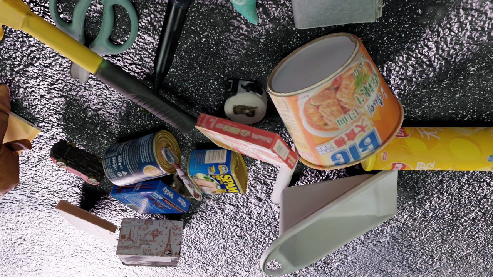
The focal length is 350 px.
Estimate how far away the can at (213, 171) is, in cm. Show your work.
Edge pixels: (187, 171), (247, 171)
Actual size ~ 10.7 cm
Size in pixels = 247 - 187 = 60 px
Depth = focal length * actual size / size in pixels = 350 * 10.7 / 60 = 62.4 cm
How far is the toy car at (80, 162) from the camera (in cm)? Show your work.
Edge pixels: (51, 147), (104, 176)
Actual size ~ 11.0 cm
Size in pixels = sqrt((104 - 51)**2 + (176 - 147)**2) = 60 px
Depth = focal length * actual size / size in pixels = 350 * 11.0 / 60 = 64.2 cm
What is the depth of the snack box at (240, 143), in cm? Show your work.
Edge pixels: (196, 124), (297, 158)
Actual size ~ 16.0 cm
Size in pixels = sqrt((297 - 196)**2 + (158 - 124)**2) = 107 px
Depth = focal length * actual size / size in pixels = 350 * 16.0 / 107 = 52.3 cm
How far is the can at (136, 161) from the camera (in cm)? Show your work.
Edge pixels: (104, 171), (179, 148)
Actual size ~ 13.6 cm
Size in pixels = sqrt((179 - 104)**2 + (171 - 148)**2) = 78 px
Depth = focal length * actual size / size in pixels = 350 * 13.6 / 78 = 61.0 cm
